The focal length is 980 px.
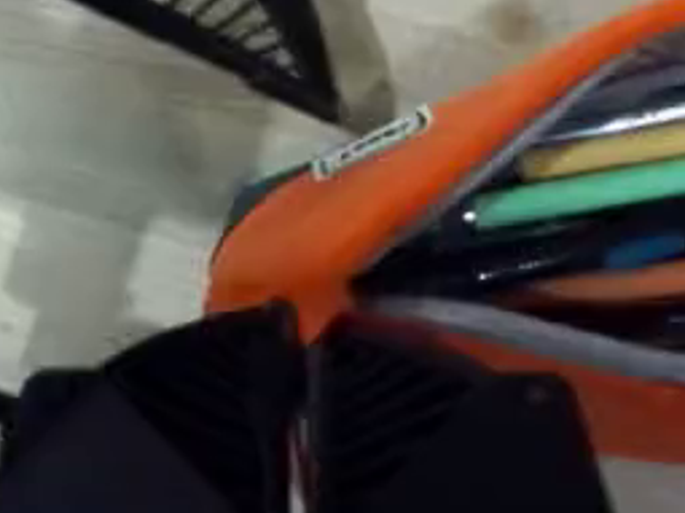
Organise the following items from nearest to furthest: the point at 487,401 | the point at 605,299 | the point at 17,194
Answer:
the point at 487,401 < the point at 605,299 < the point at 17,194

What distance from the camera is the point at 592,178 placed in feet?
0.912

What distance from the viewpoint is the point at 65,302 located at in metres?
0.341

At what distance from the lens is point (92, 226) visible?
34.0 cm

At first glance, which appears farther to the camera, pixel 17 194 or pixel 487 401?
pixel 17 194

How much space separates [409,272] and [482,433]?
14.0cm

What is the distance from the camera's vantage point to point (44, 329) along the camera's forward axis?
1.122ft

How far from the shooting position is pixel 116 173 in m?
0.339

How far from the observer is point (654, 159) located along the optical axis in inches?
11.09

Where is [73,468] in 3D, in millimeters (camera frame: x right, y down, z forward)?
(-36, 28, 130)

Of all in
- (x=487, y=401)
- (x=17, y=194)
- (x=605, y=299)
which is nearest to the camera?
(x=487, y=401)

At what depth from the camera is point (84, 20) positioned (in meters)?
0.341

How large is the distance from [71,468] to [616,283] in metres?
0.185

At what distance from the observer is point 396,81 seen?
0.325 metres

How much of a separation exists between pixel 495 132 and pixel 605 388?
0.216 feet

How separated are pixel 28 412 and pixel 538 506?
0.072 meters

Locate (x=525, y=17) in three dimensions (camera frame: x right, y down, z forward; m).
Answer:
(0.059, -0.077, 0.320)

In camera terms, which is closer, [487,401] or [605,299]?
[487,401]

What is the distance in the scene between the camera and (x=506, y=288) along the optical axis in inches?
10.99

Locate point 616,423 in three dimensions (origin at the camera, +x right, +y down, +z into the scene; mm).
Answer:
(65, 40, 240)
